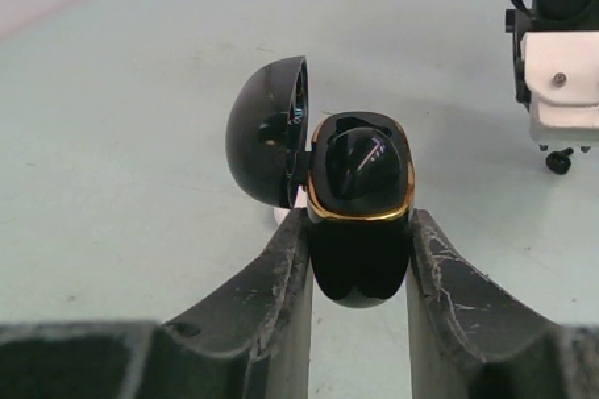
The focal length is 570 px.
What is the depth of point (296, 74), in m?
0.122
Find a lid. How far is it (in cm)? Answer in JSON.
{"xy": [266, 128], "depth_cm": 10.9}
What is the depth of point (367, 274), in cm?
11.5
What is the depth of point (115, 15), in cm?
68.1
